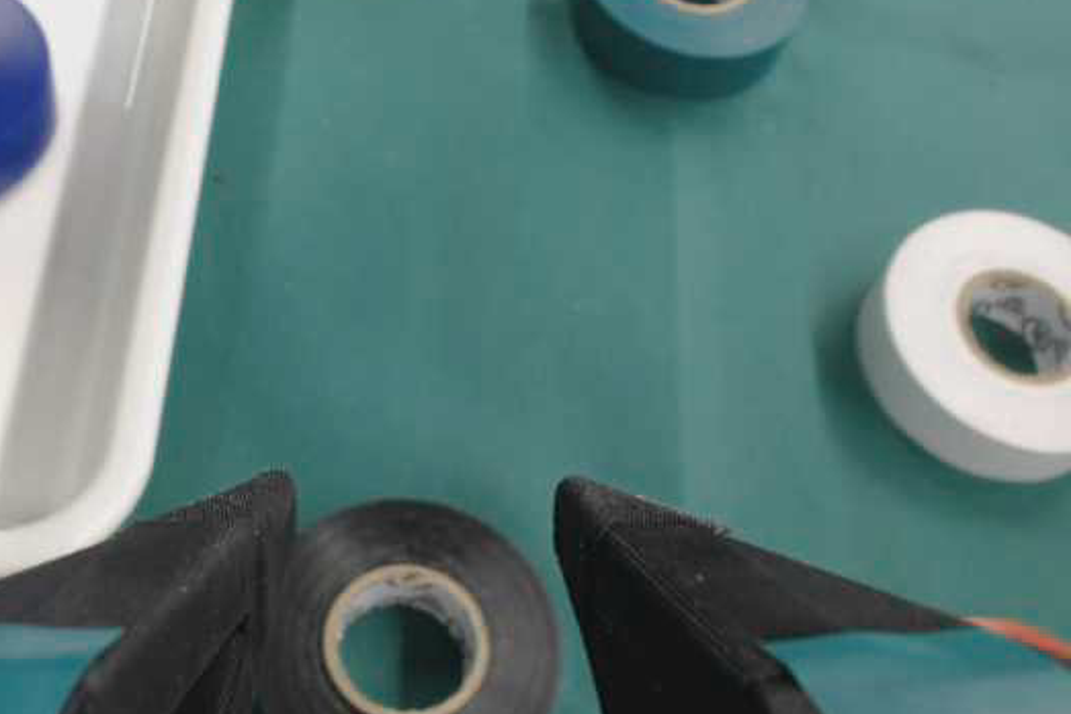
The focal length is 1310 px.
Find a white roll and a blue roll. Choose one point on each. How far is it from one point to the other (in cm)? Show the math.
White roll: pixel (977, 277), depth ≈ 35.2 cm
Blue roll: pixel (687, 33), depth ≈ 38.0 cm
Offset across the image ≈ 10.4 cm
Depth offset = 38.0 - 35.2 = 2.8 cm
Total distance = √(offset across the image² + depth offset²) = √(10.4² + 2.8²) = 10.8 cm
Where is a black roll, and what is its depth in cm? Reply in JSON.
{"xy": [390, 553], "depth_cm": 29.4}
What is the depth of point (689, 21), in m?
0.382
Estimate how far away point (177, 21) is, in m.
0.344
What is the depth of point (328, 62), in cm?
38.2
